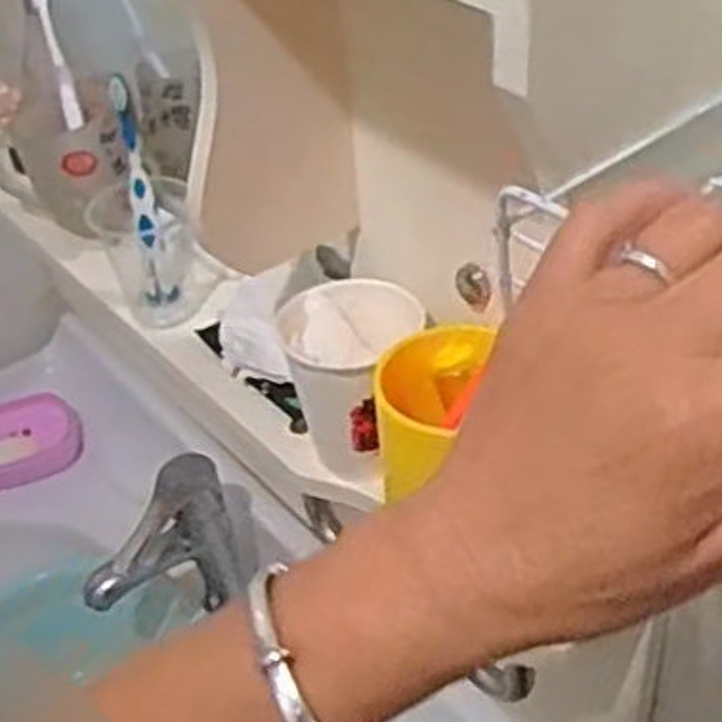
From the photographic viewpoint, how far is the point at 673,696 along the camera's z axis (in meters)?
0.597

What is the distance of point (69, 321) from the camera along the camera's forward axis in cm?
118.0

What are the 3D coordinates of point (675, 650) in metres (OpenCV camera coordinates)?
(0.161, 0.149, 0.579)

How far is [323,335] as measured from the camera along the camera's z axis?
0.621 metres

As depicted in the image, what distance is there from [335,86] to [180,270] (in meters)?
0.230

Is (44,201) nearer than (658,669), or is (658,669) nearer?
(658,669)

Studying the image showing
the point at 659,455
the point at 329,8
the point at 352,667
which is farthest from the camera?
the point at 329,8

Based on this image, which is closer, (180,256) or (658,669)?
(658,669)

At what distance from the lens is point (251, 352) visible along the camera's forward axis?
0.686 m

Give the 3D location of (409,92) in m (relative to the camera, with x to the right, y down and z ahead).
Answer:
(0.025, -0.138, 0.605)

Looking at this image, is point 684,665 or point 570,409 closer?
point 570,409

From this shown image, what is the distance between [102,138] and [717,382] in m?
0.607

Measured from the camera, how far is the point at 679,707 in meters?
0.597

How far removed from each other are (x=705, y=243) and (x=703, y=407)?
0.146ft

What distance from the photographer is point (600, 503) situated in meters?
0.270

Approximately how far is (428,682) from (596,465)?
7.5cm

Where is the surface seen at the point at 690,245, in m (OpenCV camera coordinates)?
(0.079, -0.027, 0.280)

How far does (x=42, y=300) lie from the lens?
1.178 metres

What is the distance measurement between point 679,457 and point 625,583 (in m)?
0.035

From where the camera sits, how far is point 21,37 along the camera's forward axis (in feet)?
3.251

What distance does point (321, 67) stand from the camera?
571 mm

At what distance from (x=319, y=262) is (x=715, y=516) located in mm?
446

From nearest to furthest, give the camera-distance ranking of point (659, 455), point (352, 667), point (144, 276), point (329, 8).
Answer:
point (659, 455) → point (352, 667) → point (329, 8) → point (144, 276)
